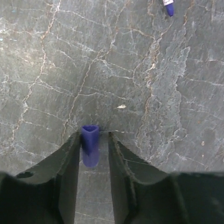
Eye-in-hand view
Q1. fingers to the blue-purple pen cap @ (x=90, y=144) how far
A rough figure will do. Write numbers in words.
A1. one centimetre

